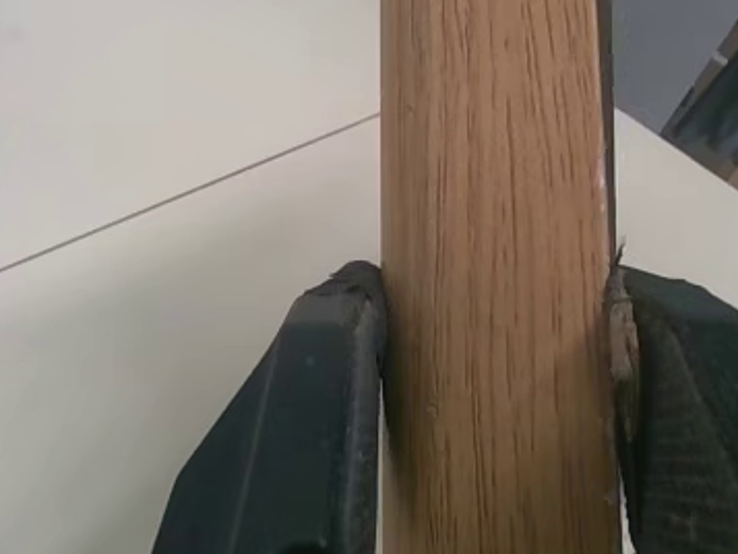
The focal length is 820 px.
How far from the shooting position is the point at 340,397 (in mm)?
73

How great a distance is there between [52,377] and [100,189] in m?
0.097

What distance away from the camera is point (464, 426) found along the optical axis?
87mm

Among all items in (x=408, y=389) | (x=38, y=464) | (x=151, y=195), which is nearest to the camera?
(x=408, y=389)

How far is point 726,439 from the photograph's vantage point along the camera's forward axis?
0.213 ft

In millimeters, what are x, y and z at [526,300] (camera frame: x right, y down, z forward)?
(17, 3, 88)

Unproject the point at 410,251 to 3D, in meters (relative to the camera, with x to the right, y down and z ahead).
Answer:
(0.005, -0.003, 0.094)

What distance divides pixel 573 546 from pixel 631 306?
2.6 centimetres

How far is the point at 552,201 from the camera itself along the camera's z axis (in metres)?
0.090

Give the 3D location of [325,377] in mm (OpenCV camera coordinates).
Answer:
(-4, 9, 77)

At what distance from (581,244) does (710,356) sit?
20mm

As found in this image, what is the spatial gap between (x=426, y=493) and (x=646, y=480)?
23 mm

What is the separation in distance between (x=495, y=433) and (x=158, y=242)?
0.266 meters

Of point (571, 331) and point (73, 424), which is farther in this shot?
point (73, 424)

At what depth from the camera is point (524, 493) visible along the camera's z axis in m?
0.085

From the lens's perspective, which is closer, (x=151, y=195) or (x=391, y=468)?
(x=391, y=468)

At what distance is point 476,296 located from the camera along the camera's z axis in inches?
3.47

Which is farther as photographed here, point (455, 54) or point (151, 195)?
point (151, 195)

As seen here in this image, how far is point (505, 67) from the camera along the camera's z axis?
9.4 centimetres

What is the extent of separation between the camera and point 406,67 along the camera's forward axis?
3.91 inches

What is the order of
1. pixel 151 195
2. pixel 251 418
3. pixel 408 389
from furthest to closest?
pixel 151 195 > pixel 408 389 > pixel 251 418

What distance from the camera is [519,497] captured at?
0.085 m
